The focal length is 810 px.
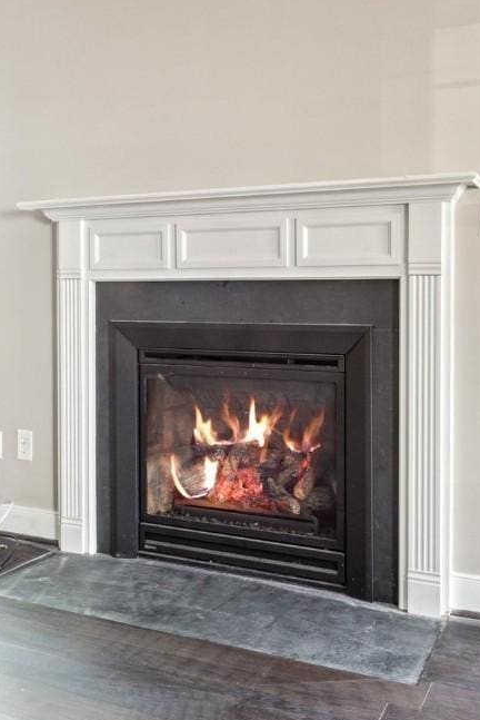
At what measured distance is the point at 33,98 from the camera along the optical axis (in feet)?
10.2

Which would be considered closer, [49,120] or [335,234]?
[335,234]

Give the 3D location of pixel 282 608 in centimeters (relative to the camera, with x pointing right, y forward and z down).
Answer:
(13, 250, 76)

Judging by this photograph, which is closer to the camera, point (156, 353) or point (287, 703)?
point (287, 703)

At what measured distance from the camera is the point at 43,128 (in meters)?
3.10

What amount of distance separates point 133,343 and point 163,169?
63cm

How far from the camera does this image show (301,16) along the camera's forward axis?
2603mm

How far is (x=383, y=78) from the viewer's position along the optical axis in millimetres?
2493

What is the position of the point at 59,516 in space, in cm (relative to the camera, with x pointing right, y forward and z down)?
(-70, 315, 61)

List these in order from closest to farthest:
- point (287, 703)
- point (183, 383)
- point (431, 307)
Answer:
point (287, 703), point (431, 307), point (183, 383)

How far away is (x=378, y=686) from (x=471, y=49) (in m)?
1.79

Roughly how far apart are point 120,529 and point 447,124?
180 cm

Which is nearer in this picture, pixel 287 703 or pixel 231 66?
pixel 287 703

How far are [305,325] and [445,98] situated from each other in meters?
0.81

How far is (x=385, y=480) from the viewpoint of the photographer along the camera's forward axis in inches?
99.7

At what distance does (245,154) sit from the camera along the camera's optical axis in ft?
8.94

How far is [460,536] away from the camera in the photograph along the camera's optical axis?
8.14 ft

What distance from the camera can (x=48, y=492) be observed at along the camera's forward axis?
3.21 metres

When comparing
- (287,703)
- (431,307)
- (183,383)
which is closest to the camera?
(287,703)

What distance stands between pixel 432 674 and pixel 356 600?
19.9 inches

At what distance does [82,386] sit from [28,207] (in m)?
0.71

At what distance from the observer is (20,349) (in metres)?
3.23

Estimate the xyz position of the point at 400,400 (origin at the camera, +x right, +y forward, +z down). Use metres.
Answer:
(0.49, 2.48, 0.12)
